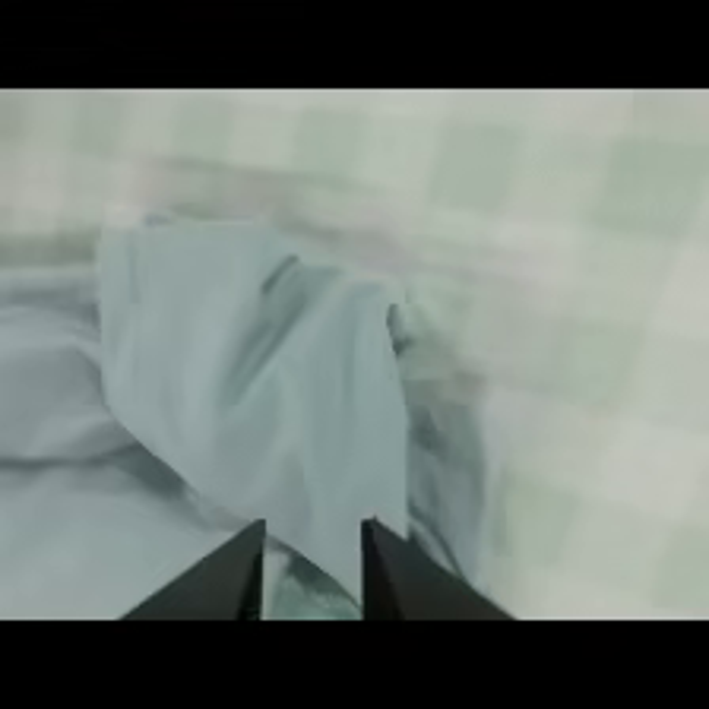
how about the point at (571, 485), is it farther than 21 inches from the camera no
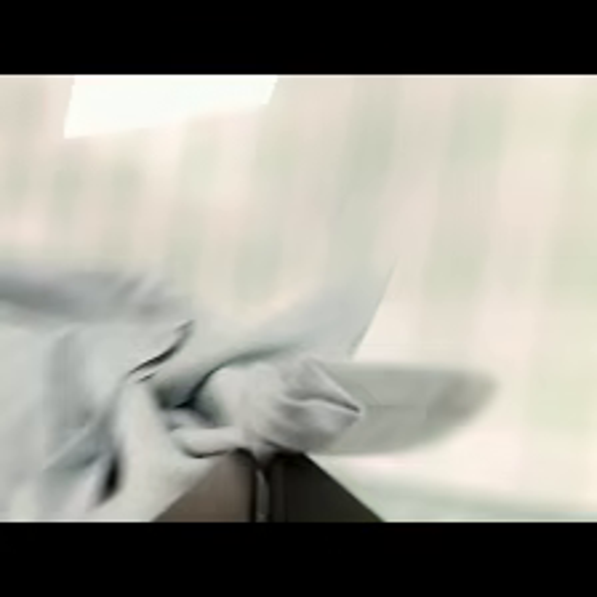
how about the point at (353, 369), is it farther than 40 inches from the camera no
